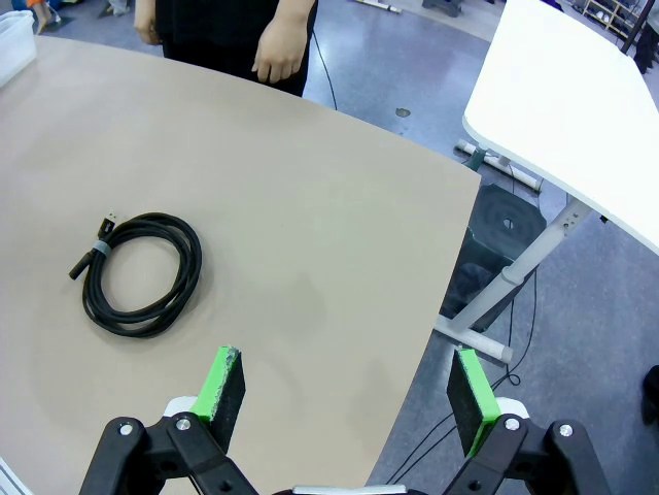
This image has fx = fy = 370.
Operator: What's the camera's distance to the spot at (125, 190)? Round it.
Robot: Approximately 16 in.
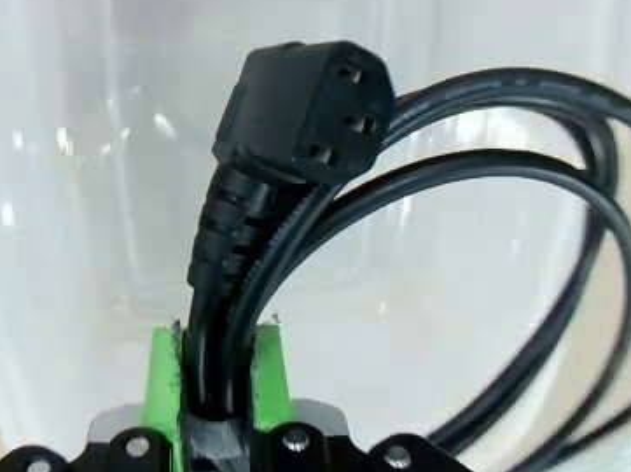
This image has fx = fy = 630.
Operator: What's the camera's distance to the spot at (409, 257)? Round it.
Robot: Approximately 13 in.
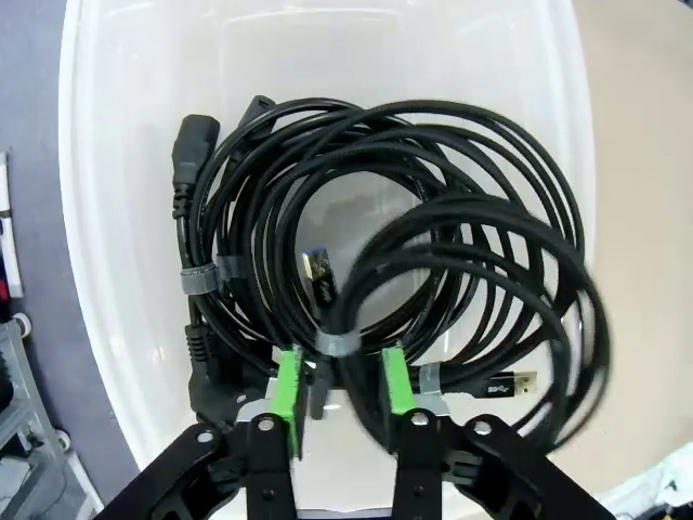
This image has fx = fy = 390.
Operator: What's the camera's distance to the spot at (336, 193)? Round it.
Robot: Approximately 9 in.
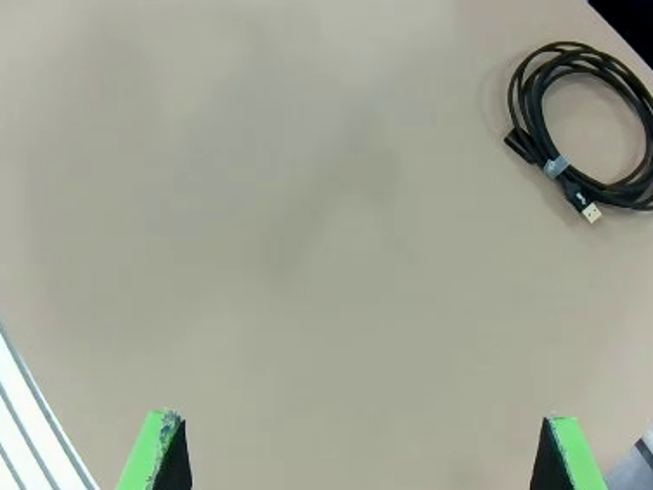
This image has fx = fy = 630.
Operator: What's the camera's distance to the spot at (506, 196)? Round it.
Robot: Approximately 19 in.
